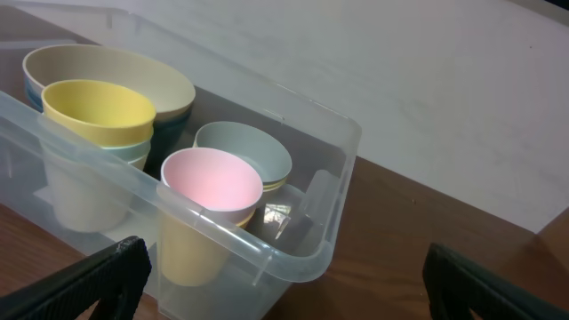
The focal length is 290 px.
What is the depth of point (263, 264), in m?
0.133
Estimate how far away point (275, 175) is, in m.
0.367
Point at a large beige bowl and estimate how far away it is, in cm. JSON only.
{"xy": [56, 63], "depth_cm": 30.9}
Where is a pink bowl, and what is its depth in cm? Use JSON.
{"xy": [206, 173], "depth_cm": 22.9}
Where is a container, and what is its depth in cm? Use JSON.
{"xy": [281, 258], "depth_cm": 13.4}
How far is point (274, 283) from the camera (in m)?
0.146
